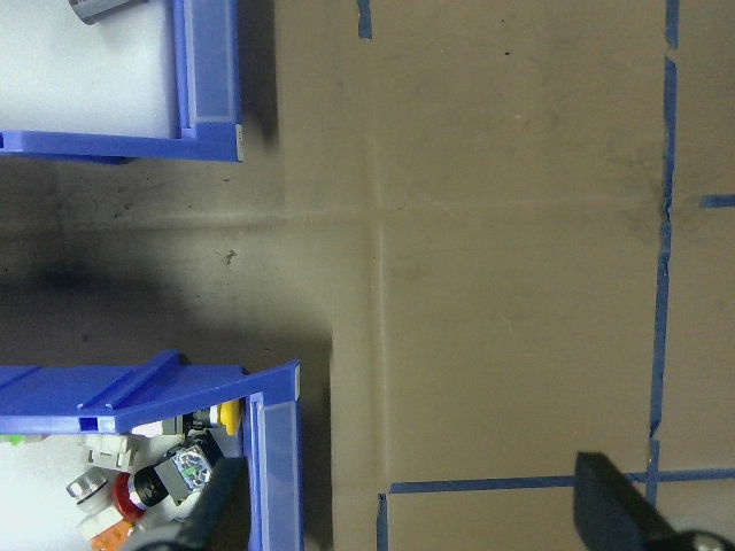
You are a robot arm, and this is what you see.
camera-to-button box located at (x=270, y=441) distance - 15.4 inches
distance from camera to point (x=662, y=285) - 17.7 inches
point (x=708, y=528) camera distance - 19.0 inches
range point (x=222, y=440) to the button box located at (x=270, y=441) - 2.4 inches
